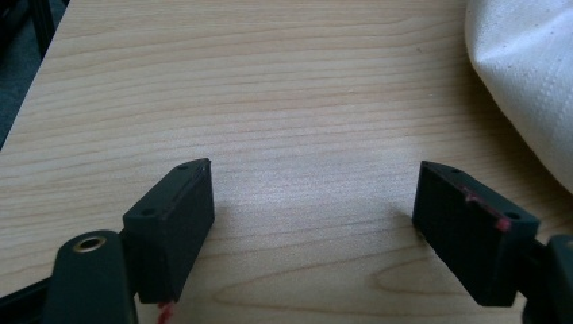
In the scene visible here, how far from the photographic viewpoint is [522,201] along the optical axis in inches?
4.37

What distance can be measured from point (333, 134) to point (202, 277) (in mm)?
74

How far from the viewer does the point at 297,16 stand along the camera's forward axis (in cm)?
16.0

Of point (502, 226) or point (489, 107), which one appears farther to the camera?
point (489, 107)

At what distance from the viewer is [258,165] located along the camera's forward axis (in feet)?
0.379

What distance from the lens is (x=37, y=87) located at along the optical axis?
0.441 feet

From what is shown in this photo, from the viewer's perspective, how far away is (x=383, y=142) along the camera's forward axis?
0.122m

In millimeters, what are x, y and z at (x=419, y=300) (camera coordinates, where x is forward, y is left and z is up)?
(94, -43, -45)

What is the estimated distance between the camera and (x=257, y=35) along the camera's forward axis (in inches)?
6.00

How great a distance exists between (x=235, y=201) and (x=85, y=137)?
0.071 metres

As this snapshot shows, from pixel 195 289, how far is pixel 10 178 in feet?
0.283

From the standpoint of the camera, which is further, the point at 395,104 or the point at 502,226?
the point at 395,104

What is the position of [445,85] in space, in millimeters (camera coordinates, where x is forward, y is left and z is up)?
(137, -74, 36)

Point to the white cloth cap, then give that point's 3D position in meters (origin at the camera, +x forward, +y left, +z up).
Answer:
(527, 74), at (0.097, -0.080, 0.029)

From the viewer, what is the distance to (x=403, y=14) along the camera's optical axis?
16.2 cm

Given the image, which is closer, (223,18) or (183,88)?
(183,88)

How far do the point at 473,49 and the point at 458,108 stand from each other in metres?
0.031

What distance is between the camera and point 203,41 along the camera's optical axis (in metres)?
0.150
